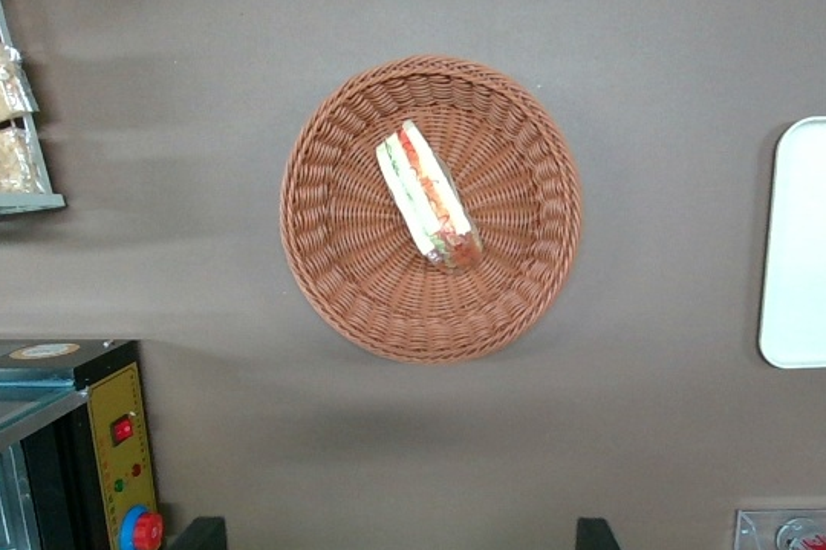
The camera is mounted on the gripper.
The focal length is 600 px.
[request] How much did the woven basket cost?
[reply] The photo can't tell me that.
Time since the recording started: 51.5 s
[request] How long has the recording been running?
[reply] 51.5 seconds
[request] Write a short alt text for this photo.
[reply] A wrapped sandwich lies in a round woven basket on a grey surface.
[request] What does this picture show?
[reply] It shows a grey surface from above, with a wrapped sandwich in a round brown basket, a white tray on the right, a black and yellow machine at the lower left, and part of a rack holding wrapped items at the upper left.
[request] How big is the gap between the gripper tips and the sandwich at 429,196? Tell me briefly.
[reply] The sandwich at 429,196 sits 0.404 m from the gripper's fingertips.
